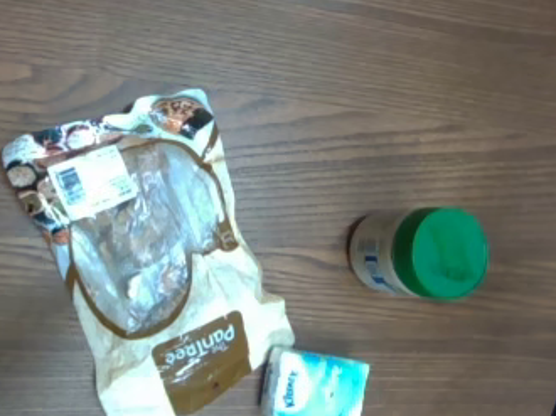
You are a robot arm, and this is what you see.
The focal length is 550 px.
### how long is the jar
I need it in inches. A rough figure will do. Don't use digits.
Four inches

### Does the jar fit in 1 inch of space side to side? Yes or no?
No

